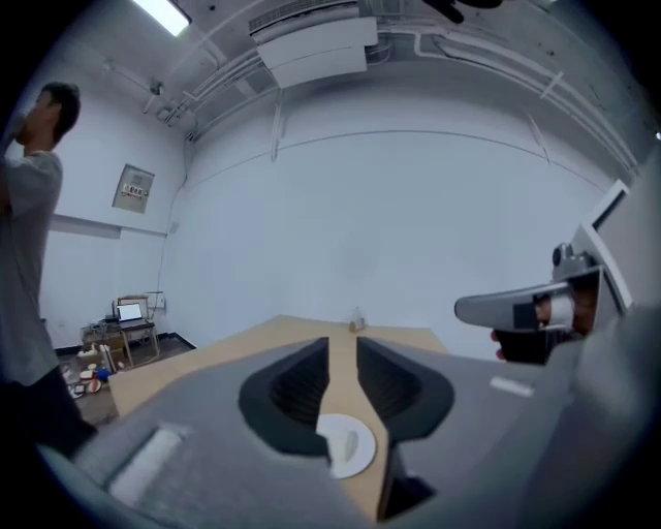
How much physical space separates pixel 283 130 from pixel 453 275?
1.727m

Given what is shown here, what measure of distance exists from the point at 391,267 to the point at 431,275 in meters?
0.235

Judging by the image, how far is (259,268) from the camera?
1.076m

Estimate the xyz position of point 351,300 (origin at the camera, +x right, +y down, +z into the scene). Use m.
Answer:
(0.103, 0.221, 0.914)

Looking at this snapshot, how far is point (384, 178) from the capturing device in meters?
0.889

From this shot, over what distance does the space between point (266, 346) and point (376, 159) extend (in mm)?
1222

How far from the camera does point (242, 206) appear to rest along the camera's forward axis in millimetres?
1150

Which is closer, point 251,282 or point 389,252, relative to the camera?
point 389,252

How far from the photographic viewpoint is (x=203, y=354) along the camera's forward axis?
1.385ft

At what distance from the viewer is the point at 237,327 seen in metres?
1.119

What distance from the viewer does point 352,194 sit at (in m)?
0.934

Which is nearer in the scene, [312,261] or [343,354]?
[343,354]

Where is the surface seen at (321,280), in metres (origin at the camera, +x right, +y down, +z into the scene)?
(-0.079, 0.108, 0.962)

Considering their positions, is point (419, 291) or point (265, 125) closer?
point (419, 291)

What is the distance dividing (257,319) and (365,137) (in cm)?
155.2

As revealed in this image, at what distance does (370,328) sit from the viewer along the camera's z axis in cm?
84.1

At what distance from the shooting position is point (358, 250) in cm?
91.4
